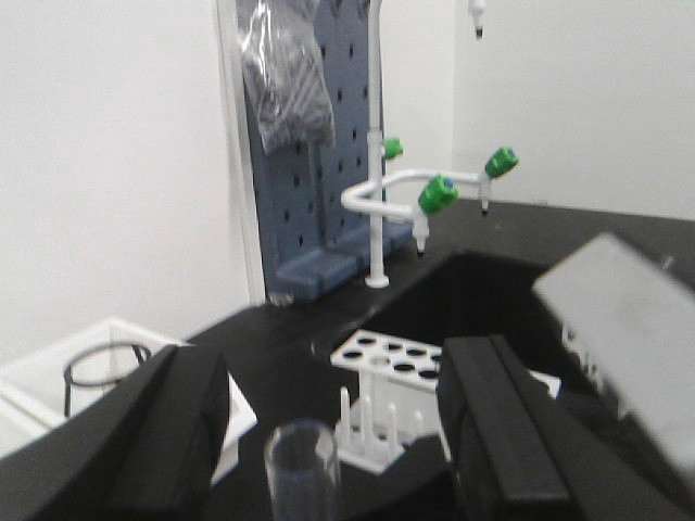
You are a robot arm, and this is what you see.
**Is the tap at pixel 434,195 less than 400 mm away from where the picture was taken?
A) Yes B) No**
B) No

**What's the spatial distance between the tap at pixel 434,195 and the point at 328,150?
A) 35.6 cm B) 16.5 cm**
A) 35.6 cm

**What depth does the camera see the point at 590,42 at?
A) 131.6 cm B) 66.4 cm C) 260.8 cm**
A) 131.6 cm

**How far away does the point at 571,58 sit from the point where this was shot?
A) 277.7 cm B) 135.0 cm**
B) 135.0 cm

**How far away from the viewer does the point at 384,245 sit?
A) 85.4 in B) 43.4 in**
B) 43.4 in

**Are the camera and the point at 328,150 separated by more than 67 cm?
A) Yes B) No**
A) Yes

